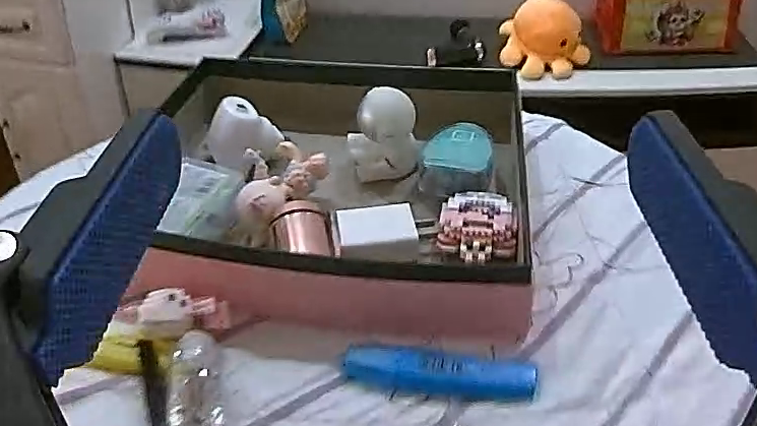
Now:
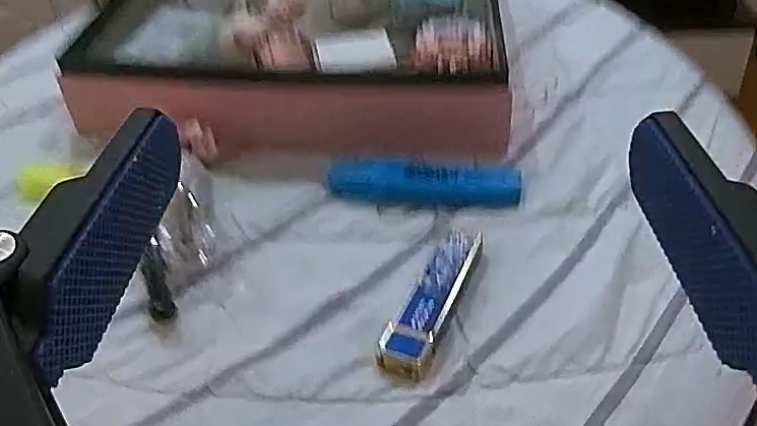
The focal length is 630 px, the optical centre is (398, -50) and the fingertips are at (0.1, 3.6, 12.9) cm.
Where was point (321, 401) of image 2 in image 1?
out of view
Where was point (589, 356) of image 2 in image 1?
out of view
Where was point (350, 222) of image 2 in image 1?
[360, 407]
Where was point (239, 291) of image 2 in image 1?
out of view
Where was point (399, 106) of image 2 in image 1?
[417, 293]
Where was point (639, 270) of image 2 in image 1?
out of view
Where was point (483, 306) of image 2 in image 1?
out of view
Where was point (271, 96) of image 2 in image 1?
[288, 273]
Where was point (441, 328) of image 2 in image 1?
out of view
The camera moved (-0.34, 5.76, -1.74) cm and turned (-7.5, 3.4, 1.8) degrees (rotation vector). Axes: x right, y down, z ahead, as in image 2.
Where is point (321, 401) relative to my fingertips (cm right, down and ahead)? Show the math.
Match in image 1: out of view, so can't triangulate
Estimated depth ≈ 20.3 cm
Right of the camera ≈ -3.1 cm
Down from the camera ≈ 18.0 cm
From the fingertips = (right, down, depth) - fingertips = (-3.1, 18.0, 20.3) - (0.1, 3.6, 12.9) = (-3.2, 14.4, 7.4) cm
If I closed now, would that point be between the fingertips? no
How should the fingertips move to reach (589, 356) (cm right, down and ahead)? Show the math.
Match in image 1: out of view, so can't triangulate
Estimated depth ≈ 21.4 cm
Right of the camera ≈ 8.0 cm
Down from the camera ≈ 17.0 cm
From the fingertips = (right, down, depth) - fingertips = (8.0, 17.0, 21.4) - (0.1, 3.6, 12.9) = (7.9, 13.4, 8.5) cm
If I closed now, would that point be between the fingertips? no
